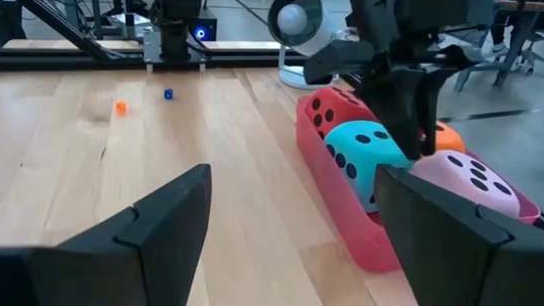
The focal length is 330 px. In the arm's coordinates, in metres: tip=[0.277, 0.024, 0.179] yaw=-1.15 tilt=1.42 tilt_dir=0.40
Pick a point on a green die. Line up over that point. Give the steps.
Green die: pixel (364, 156)
Going straight down, the gripper lands: below the image
Error right in the image ≈ 0.101 m
Error up in the image ≈ 0.194 m
Image right, in the arm's axes = (cos(yaw), sin(yaw)) = (cos(-1.15), sin(-1.15)) = (0.408, -0.913)
Image up, in the arm's axes = (-sin(yaw), cos(yaw)) = (0.913, 0.408)
Move = error right * image right + error up * image up = 0.101 * (0.408, -0.913) + 0.194 * (0.913, 0.408) = (0.218, -0.013) m
Goal = tip + move = (0.277, 0.024) + (0.218, -0.013) = (0.495, 0.011) m
Length of the move = sqrt(0.218^2 + (-0.013)^2) = 0.218 m
Lined up before the move (within 0.02 m)? 0.218 >= 0.02, so no
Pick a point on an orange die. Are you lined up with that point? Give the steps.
Orange die: pixel (446, 138)
Going straight down, the gripper lands: below the image
Error right in the image ≈ 0.211 m
Error up in the image ≈ 0.240 m
Image right, in the arm's axes = (cos(yaw), sin(yaw)) = (cos(-1.15), sin(-1.15)) = (0.408, -0.913)
Image up, in the arm's axes = (-sin(yaw), cos(yaw)) = (0.913, 0.408)
Move = error right * image right + error up * image up = 0.211 * (0.408, -0.913) + 0.240 * (0.913, 0.408) = (0.305, -0.095) m
Goal = tip + move = (0.277, 0.024) + (0.305, -0.095) = (0.582, -0.071) m
Length of the move = sqrt(0.305^2 + (-0.095)^2) = 0.319 m
Lined up (within 0.02 m)? 0.319 >= 0.02, so no
